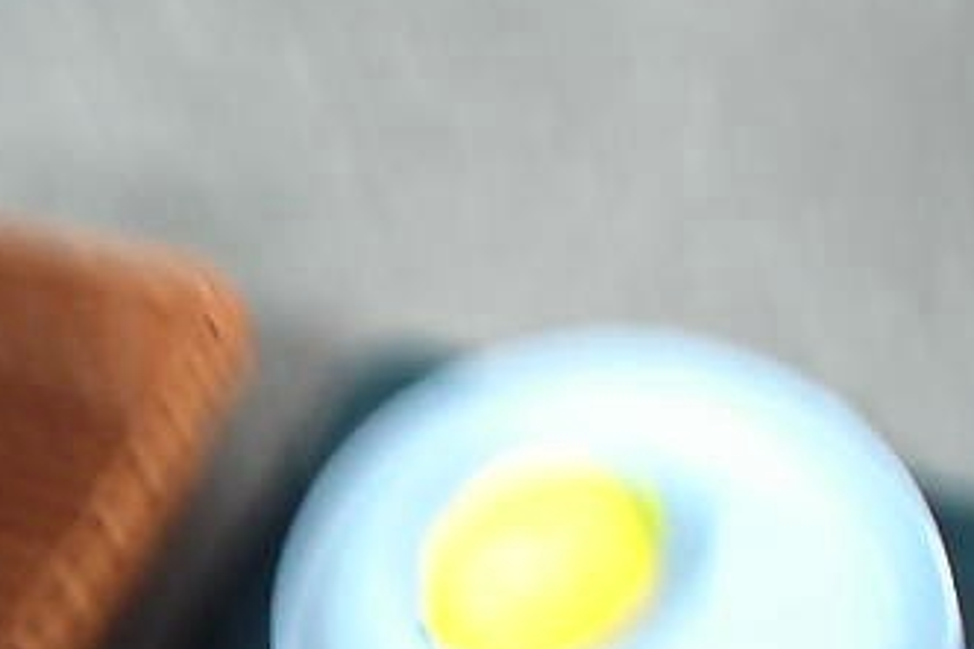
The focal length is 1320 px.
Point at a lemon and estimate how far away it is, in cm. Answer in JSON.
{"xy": [538, 568], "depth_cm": 36.2}
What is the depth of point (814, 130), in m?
0.552
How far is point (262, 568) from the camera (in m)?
0.432
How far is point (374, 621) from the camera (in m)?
0.404
